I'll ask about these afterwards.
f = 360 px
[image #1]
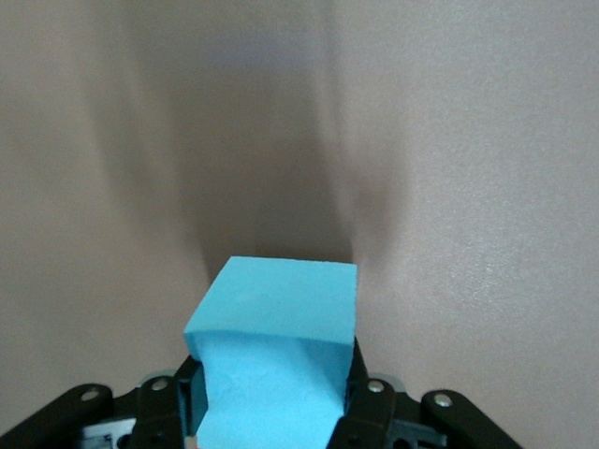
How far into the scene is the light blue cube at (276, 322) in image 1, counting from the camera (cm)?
12.1 cm
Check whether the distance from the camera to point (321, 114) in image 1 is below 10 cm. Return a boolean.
False
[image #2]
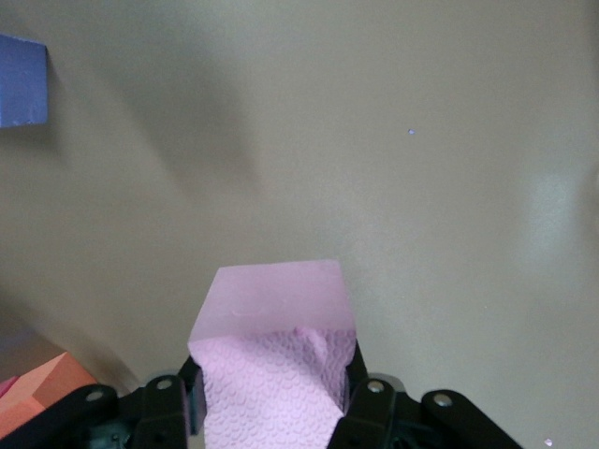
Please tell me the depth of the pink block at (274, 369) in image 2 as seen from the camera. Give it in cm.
12.9 cm
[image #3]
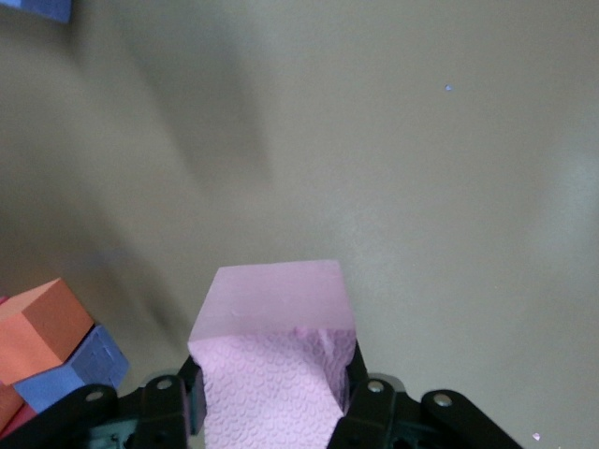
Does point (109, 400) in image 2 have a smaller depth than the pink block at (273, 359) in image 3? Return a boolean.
True
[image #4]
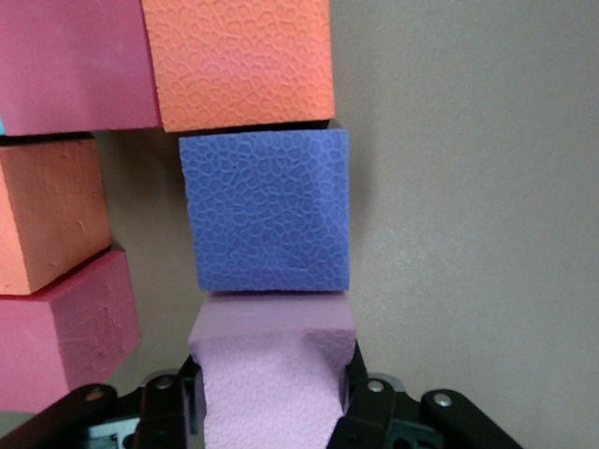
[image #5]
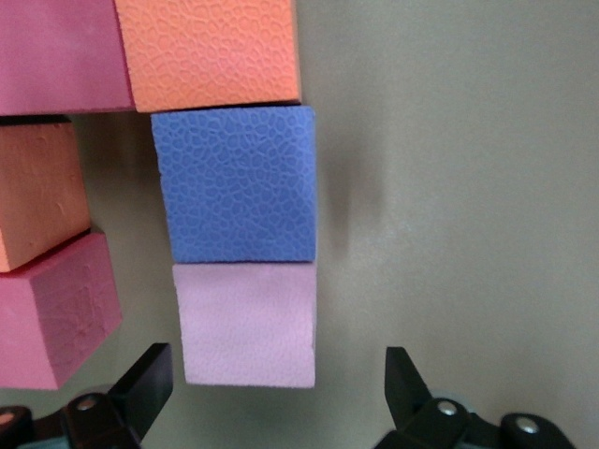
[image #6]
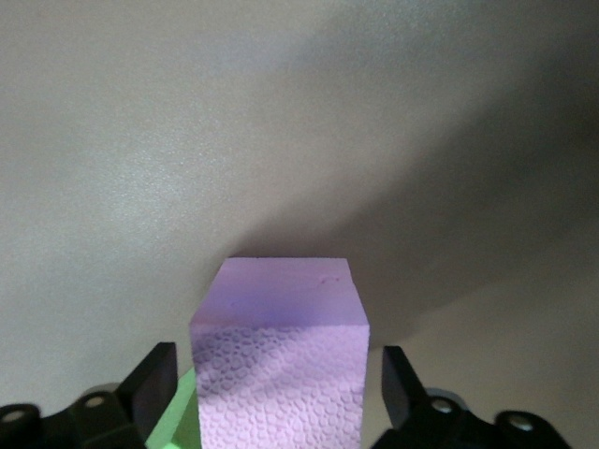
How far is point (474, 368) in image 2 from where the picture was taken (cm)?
43.2 cm
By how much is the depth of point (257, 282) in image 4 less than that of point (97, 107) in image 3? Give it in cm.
16.6 cm
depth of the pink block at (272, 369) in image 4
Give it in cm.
13.3 cm
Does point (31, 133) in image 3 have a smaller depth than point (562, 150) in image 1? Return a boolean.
False
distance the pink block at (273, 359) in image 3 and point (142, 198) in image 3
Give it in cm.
25.8 cm
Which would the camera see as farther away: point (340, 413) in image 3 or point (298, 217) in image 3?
Point (298, 217) in image 3
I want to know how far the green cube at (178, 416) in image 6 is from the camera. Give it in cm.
15.6 cm
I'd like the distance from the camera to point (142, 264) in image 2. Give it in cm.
34.7 cm
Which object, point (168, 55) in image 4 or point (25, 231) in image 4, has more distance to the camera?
Point (25, 231) in image 4
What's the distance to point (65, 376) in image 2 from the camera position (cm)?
35.3 cm
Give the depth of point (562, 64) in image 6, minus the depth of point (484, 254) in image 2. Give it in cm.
-23.0 cm
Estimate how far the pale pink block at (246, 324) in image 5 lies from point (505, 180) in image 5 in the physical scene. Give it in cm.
15.3 cm
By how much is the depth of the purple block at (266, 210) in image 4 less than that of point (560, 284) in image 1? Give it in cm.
3.1 cm
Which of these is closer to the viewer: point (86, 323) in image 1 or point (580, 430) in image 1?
Point (580, 430) in image 1
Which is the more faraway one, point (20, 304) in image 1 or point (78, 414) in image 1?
Point (20, 304) in image 1
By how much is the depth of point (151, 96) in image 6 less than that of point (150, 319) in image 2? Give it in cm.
20.7 cm
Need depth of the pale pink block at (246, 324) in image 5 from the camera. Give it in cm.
15.4 cm
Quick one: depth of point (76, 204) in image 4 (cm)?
17.2 cm
